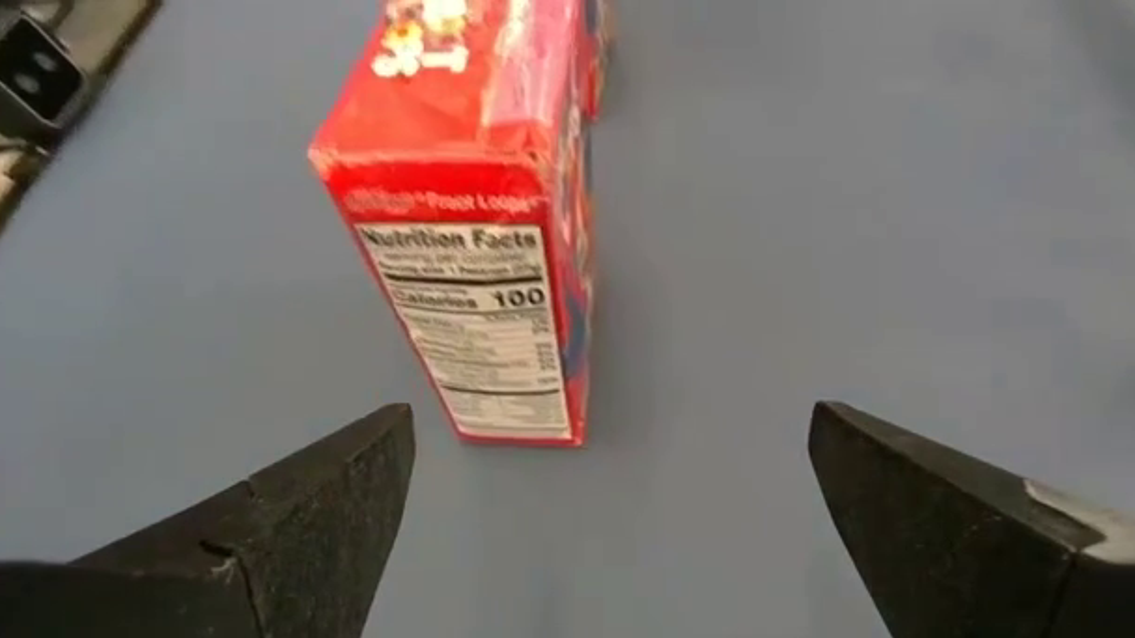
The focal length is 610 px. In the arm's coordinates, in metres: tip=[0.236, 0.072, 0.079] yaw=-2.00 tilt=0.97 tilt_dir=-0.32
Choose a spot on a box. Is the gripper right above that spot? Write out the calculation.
Box: pixel (447, 155)
Going straight down, the gripper lands at: (646, 566)
Gap right in the picture ≈ -0.026 m
Gap up in the picture ≈ 0.038 m
Picture right, in the arm's axes = (cos(yaw), sin(yaw)) = (cos(-2.00), sin(-2.00)) = (-0.416, -0.909)
Picture up, in the arm's axes = (-sin(yaw), cos(yaw)) = (0.909, -0.416)
Move = gap right · picture right + gap up · picture up = -0.026 · (-0.416, -0.909) + 0.038 · (0.909, -0.416) = (0.045, 0.008) m
Goal = tip + move = (0.236, 0.072) + (0.045, 0.008) = (0.281, 0.080) m
Length of the move = √(0.045² + 0.008²) = 0.046 m
Lined up (within 0.02 m)? 0.046 ≥ 0.02, so no
